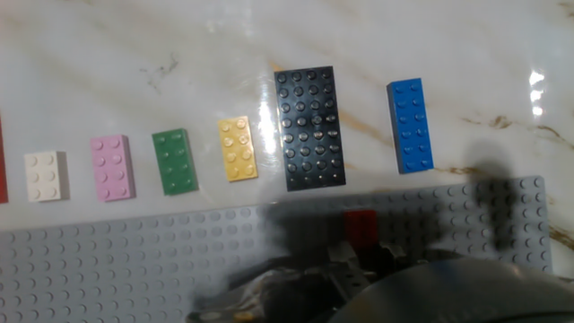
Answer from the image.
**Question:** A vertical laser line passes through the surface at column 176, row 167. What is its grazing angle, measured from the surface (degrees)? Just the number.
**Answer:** 86

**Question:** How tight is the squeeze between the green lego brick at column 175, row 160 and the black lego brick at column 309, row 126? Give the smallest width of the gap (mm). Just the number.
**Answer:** 46

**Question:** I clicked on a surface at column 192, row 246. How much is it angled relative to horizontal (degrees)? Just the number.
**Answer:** 0

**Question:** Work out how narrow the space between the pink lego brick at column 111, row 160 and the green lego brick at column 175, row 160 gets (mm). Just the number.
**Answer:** 13

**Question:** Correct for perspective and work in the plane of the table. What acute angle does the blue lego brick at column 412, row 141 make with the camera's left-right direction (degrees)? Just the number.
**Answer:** 81

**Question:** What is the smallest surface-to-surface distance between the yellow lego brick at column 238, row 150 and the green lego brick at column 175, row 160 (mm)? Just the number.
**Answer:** 15

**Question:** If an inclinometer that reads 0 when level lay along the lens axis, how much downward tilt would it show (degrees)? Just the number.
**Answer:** 87

